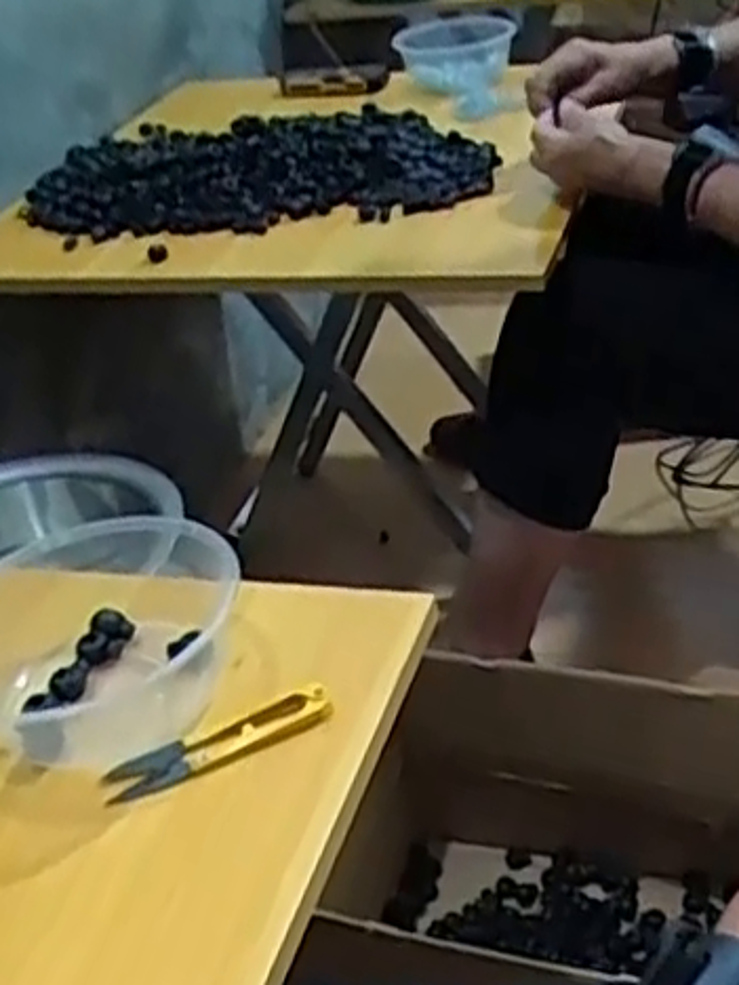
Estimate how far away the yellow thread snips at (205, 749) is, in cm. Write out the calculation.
Opposite edges: (105, 802), (330, 705)
True size: about 11.4 cm
Size in the image = sqrt((330 - 105)^2 + (802 - 705)^2) = 245 px
Focal length: about 1200 px
Distance from the camera = focal length * true size / size in the image = 1200 * 11.4 / 245 = 55.8 cm
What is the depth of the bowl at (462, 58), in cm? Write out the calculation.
Opposite edges: (392, 47), (516, 28)
True size: about 14.2 cm
Size in the image = sqrt((516 - 392)^2 + (47 - 28)^2) = 125 px
Distance from the camera = focal length * true size / size in the image = 1200 * 14.2 / 125 = 136.3 cm
